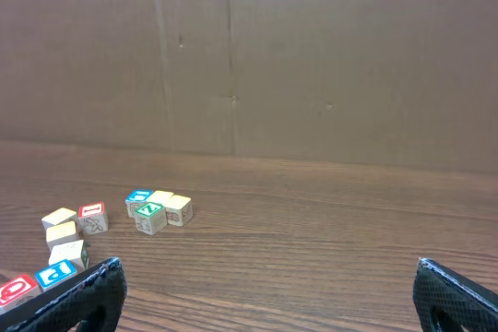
Prompt: Estimate the sideways and vertical offset of the small wooden block near (x=21, y=290) from the gripper's line of sight.
[1] right by 23.6 centimeters and up by 15.5 centimeters
[2] right by 23.6 centimeters and down by 15.5 centimeters
[3] left by 23.6 centimeters and down by 15.5 centimeters
[4] left by 23.6 centimeters and up by 15.5 centimeters
Response: 3

Prompt: How far do the fingertips need to slide left or right to match up with the pale block near (x=150, y=219)?
[1] left by 15.7 centimeters
[2] right by 15.7 centimeters
Response: 1

Prompt: Along the gripper's pointing direction, would the small wooden block near (x=21, y=290) lie beyond a 23 centimeters advance?
[1] No
[2] Yes
Response: 1

Prompt: If the hand keeps moving straight where it points, how far until the fingertips are level with the pale block near (x=150, y=219)?
[1] 39.0 centimeters
[2] 25.7 centimeters
[3] 59.1 centimeters
Response: 2

